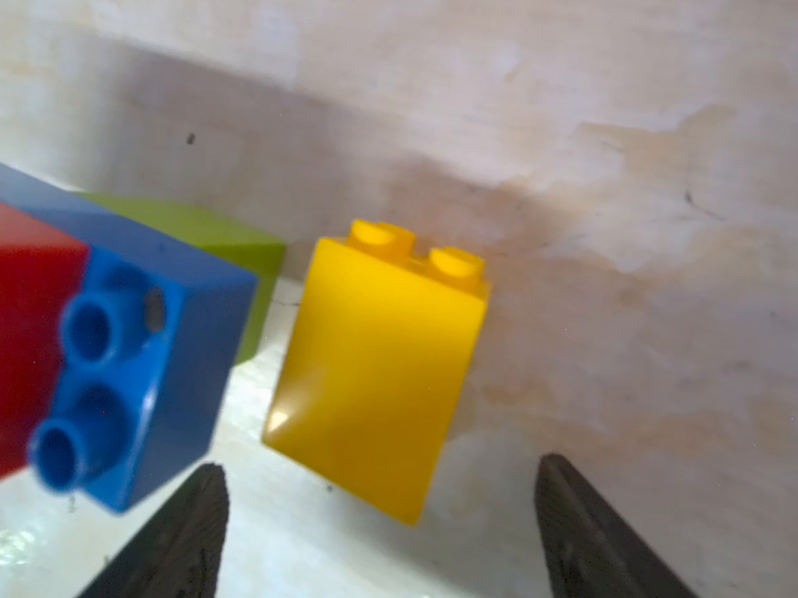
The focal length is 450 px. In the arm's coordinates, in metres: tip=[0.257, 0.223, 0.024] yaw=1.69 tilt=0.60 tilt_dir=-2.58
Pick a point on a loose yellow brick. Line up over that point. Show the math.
Loose yellow brick: at (375, 374)
Where the gripper would land: (401, 458)
Gap right in the picture ≈ 0.003 m
Gap up in the picture ≈ 0.026 m
Picture right, in the arm's axes = (cos(yaw), sin(yaw)) = (cos(1.69), sin(1.69)) = (-0.119, 0.993)
Picture up, in the arm's axes = (-sin(yaw), cos(yaw)) = (-0.993, -0.119)
Move = gap right × picture right + gap up × picture up = 0.003 × (-0.119, 0.993) + 0.026 × (-0.993, -0.119) = (-0.026, 0.000) m
Target = tip + move = (0.257, 0.223) + (-0.026, 0.000) = (0.231, 0.223) m
Distance to move = √((-0.026)² + 0.000²) = 0.026 m
Lined up before the move (within 0.02 m)? 0.026 ≥ 0.02, so no
